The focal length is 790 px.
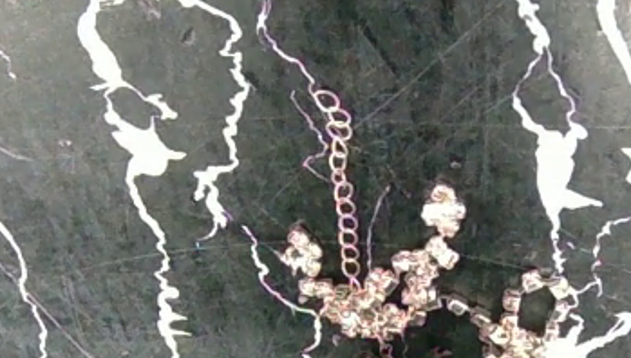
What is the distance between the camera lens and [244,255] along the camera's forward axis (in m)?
0.140

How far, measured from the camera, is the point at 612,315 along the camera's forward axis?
0.434 ft

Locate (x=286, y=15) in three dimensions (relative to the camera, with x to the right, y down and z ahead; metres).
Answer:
(-0.003, -0.023, 0.116)

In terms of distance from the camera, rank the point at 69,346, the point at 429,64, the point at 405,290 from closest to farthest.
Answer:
1. the point at 429,64
2. the point at 405,290
3. the point at 69,346

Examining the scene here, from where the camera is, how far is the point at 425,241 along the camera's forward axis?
13.1cm

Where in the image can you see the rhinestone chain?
[395, 288]

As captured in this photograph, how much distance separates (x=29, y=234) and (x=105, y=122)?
30 millimetres

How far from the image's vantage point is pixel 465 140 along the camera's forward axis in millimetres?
120

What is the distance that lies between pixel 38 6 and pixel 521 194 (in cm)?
7.6

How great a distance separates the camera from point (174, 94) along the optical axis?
0.411 feet

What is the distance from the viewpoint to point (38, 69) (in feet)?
0.418

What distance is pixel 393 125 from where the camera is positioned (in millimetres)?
121

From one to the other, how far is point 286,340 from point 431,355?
28 millimetres

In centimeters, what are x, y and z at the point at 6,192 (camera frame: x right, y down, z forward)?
(-5.1, 0.3, 14.2)

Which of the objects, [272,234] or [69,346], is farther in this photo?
[69,346]

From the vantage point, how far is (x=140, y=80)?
125 millimetres

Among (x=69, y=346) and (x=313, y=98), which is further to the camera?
(x=69, y=346)

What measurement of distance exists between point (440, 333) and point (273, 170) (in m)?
0.043
